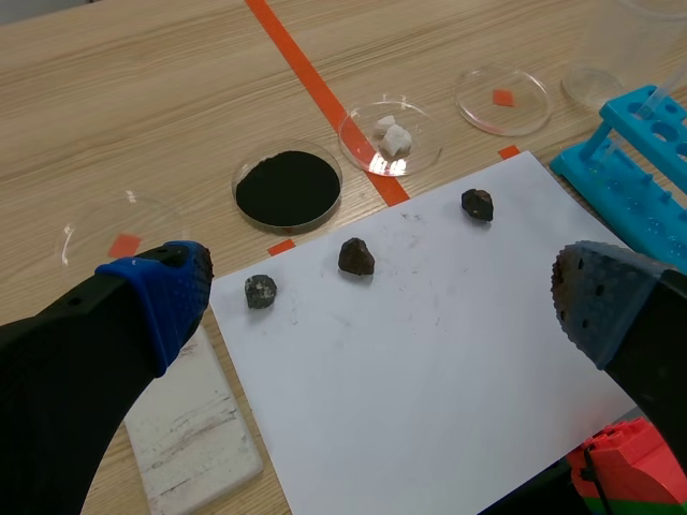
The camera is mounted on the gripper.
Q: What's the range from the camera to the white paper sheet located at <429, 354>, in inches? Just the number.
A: 11.2
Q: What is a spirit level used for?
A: A spirit level is used to check whether a surface is perfectly horizontal or vertical.
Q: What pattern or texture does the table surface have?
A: The table has a light wood grain pattern.
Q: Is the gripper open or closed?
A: The gripper is open, with its two fingers spread wide apart.
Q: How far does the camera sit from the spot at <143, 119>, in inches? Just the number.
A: 15.1
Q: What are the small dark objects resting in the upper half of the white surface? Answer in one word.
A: Rocks
